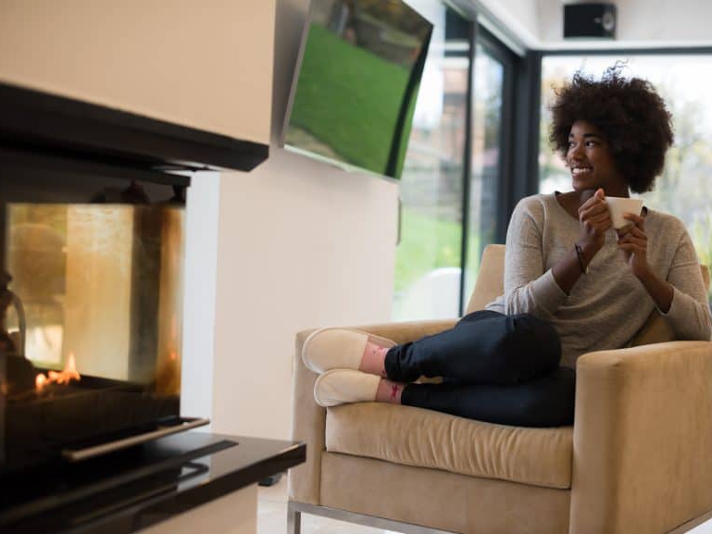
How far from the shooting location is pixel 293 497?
2.32m

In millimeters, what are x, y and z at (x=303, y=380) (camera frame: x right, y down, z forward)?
(-123, 266, 2315)

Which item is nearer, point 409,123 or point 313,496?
point 313,496

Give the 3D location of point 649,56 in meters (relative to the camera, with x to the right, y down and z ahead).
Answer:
(2.00, -1.43, 6.75)

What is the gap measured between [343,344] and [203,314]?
2.66 feet

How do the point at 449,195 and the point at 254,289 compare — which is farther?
the point at 449,195

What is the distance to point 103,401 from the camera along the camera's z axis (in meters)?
1.51

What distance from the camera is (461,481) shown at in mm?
2095

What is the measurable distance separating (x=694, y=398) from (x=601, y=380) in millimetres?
433

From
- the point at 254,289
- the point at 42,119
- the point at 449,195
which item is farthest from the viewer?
the point at 449,195

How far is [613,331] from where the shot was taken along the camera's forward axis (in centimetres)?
239

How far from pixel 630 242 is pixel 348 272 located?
5.91 ft

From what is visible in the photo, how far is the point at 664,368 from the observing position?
2.05m

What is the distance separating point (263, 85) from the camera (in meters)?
1.76

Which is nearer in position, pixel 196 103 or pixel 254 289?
pixel 196 103

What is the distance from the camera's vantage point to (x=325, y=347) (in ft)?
7.45

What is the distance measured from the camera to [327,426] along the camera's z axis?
2.28 metres

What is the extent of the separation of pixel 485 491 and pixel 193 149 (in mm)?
983

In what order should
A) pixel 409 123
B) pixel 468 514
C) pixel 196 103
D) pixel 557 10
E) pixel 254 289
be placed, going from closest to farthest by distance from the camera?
pixel 196 103
pixel 468 514
pixel 254 289
pixel 409 123
pixel 557 10

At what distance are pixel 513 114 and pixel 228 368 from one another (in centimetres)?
450

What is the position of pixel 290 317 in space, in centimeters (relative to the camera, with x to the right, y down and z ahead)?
(-23, 18, 347)

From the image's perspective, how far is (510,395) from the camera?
2.10 m

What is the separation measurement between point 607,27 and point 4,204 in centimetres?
563
